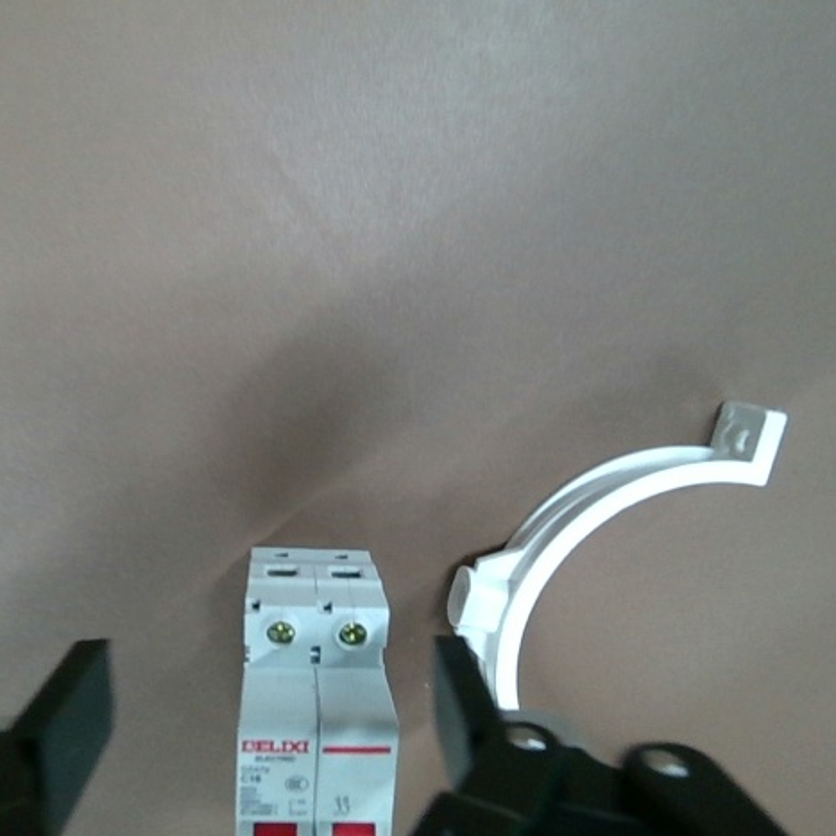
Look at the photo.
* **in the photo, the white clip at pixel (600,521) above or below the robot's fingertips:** above
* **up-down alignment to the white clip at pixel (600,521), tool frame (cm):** up: 2.2
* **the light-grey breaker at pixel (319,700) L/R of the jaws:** right
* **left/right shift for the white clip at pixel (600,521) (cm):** right: 9.4
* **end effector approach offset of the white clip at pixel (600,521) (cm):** 4.0
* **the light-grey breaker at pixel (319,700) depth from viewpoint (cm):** 15.7
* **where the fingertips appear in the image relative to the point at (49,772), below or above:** above
